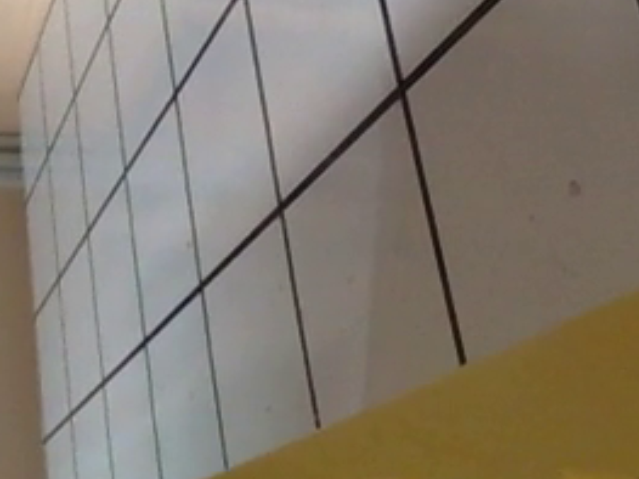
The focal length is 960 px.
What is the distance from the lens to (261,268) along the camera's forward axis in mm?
398

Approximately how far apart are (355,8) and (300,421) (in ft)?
0.503

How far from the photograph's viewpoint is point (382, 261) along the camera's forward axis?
0.306m

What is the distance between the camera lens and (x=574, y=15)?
0.716 feet

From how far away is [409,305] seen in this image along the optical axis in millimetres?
292

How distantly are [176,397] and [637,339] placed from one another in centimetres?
38.0

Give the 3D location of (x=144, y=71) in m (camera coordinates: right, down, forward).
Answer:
(-0.094, -0.092, 0.537)

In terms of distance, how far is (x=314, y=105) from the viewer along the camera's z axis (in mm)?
346

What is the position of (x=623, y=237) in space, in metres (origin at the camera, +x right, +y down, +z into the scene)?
(0.067, 0.000, 0.207)

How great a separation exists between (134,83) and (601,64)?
388 millimetres

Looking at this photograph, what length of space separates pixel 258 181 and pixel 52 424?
1.491 ft

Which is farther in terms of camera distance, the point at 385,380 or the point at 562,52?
the point at 385,380

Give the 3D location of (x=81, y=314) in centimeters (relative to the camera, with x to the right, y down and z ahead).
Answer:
(-15.8, 4.9, 68.3)

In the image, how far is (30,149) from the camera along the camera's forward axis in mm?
850

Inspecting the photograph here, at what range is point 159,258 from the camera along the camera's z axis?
521mm

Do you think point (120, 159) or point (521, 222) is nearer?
point (521, 222)

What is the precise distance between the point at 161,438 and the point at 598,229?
1.168 feet

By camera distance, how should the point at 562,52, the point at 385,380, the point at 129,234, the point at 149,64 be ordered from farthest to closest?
the point at 129,234
the point at 149,64
the point at 385,380
the point at 562,52

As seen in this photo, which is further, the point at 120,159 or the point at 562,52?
the point at 120,159

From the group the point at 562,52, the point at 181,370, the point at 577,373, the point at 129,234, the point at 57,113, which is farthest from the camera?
the point at 57,113

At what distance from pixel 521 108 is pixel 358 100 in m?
0.089

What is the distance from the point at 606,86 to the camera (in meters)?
0.210

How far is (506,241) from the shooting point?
0.246m
